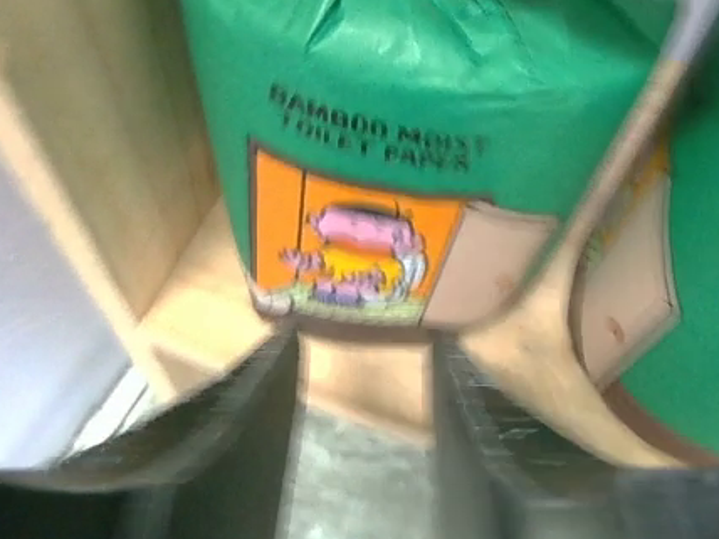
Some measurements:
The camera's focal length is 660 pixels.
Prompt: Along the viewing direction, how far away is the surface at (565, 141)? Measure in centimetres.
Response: 12.4

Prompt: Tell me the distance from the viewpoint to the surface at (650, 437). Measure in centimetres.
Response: 18.9

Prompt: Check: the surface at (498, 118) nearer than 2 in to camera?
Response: no

